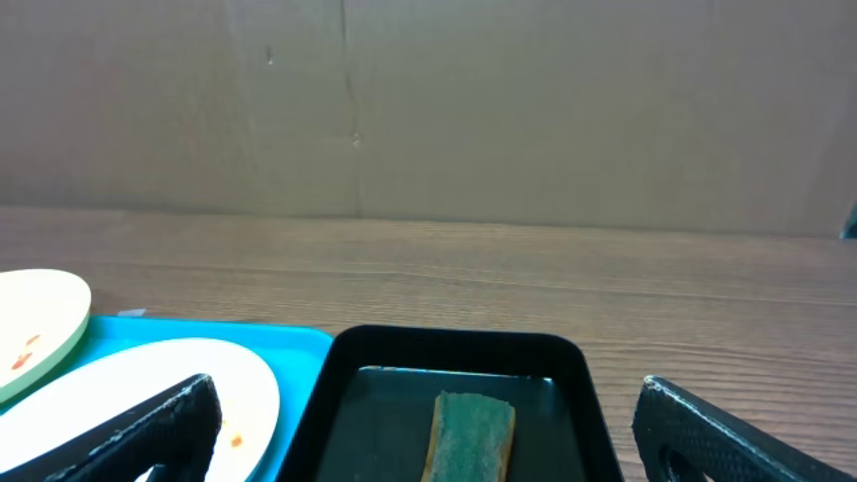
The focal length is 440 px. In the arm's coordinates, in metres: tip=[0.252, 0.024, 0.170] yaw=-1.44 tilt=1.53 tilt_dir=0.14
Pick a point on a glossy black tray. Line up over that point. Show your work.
Glossy black tray: at (455, 362)
Spot straight below the gripper: below the picture
Error right in the picture ≈ 0.022 m
Error up in the picture ≈ 0.200 m
Picture right, in the arm's axes = (cos(yaw), sin(yaw)) = (cos(-1.44), sin(-1.44)) = (0.130, -0.991)
Picture up, in the arm's axes = (-sin(yaw), cos(yaw)) = (0.991, 0.130)
Move = error right × picture right + error up × picture up = 0.022 × (0.130, -0.991) + 0.200 × (0.991, 0.130) = (0.201, 0.004) m
Goal = tip + move = (0.252, 0.024) + (0.201, 0.004) = (0.453, 0.028) m
Length of the move = √(0.201² + 0.004²) = 0.201 m
Lined up before the move (within 0.02 m)? 0.201 ≥ 0.02, so no
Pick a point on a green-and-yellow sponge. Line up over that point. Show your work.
Green-and-yellow sponge: at (472, 431)
Spot straight below the gripper: below the picture
Error right in the picture ≈ 0.028 m
Error up in the picture ≈ 0.118 m
Picture right, in the arm's axes = (cos(yaw), sin(yaw)) = (cos(-1.44), sin(-1.44)) = (0.130, -0.991)
Picture up, in the arm's axes = (-sin(yaw), cos(yaw)) = (0.991, 0.130)
Move = error right × picture right + error up × picture up = 0.028 × (0.130, -0.991) + 0.118 × (0.991, 0.130) = (0.121, -0.012) m
Goal = tip + move = (0.252, 0.024) + (0.121, -0.012) = (0.373, 0.012) m
Length of the move = √(0.121² + (-0.012)²) = 0.122 m
Lined up before the move (within 0.02 m)? 0.122 ≥ 0.02, so no
